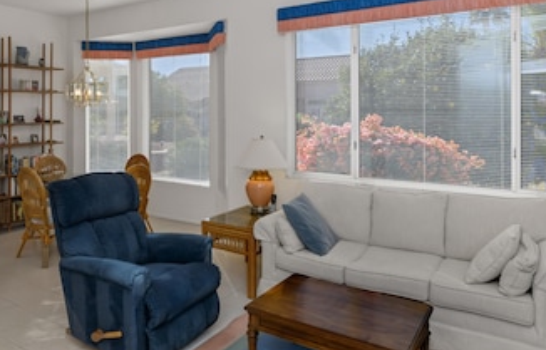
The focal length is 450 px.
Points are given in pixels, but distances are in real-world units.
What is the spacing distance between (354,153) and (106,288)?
2543mm

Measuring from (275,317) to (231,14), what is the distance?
332 cm

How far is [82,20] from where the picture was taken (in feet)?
19.5

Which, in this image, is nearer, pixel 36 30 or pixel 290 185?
pixel 290 185

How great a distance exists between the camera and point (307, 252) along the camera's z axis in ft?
11.5

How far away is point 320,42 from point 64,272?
3.03 metres

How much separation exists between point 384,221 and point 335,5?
6.36ft

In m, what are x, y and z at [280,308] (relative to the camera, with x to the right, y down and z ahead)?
(0.02, 0.72, 2.59)

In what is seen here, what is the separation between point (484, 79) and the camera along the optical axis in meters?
3.75

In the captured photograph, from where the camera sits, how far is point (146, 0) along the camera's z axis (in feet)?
17.1

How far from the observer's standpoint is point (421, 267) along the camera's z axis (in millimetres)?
3238

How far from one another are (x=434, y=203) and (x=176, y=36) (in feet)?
12.3

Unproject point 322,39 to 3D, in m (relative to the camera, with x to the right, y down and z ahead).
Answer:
(0.45, -1.31, 4.34)

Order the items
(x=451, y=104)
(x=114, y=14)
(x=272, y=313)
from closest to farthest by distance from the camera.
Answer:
1. (x=272, y=313)
2. (x=451, y=104)
3. (x=114, y=14)

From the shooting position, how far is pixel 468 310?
118 inches

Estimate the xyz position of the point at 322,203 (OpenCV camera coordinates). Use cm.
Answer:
(38, 22, 391)

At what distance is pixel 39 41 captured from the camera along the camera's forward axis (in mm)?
5715

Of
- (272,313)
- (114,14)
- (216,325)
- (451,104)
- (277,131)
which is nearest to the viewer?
(272,313)

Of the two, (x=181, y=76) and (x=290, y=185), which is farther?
(x=181, y=76)

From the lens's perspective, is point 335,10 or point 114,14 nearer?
point 335,10

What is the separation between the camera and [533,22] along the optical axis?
11.7ft

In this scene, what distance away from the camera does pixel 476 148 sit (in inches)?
151

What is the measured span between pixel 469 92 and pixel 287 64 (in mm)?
1619
